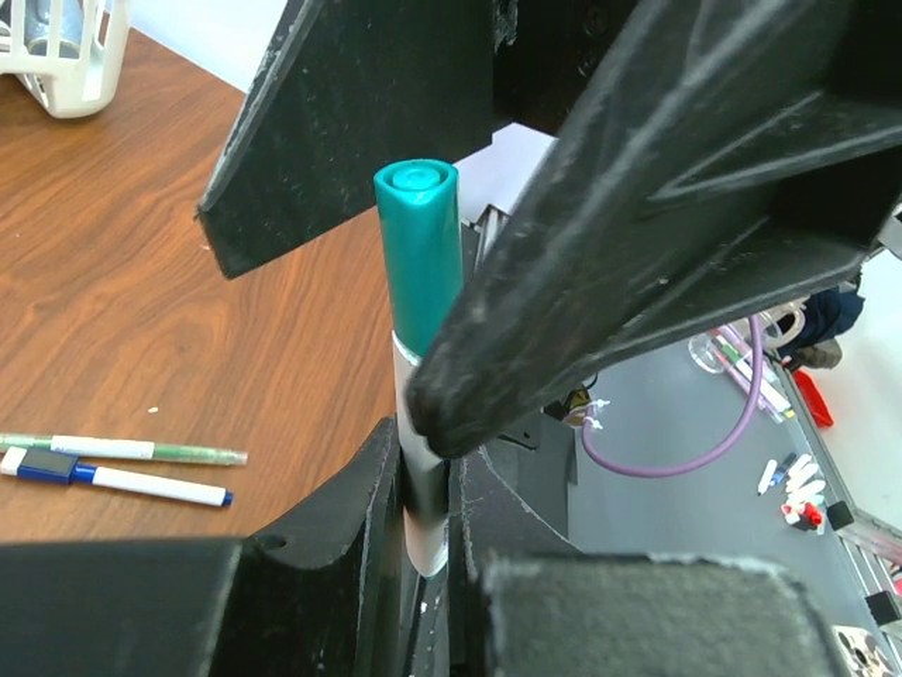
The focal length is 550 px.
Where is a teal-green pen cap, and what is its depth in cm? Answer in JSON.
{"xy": [415, 189], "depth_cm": 7.7}
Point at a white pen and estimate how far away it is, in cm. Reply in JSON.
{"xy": [771, 464], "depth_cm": 67.2}
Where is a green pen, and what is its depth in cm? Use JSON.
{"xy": [92, 447], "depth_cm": 29.7}
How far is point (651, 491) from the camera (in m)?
0.529
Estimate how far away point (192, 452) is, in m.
0.324
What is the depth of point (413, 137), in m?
0.111
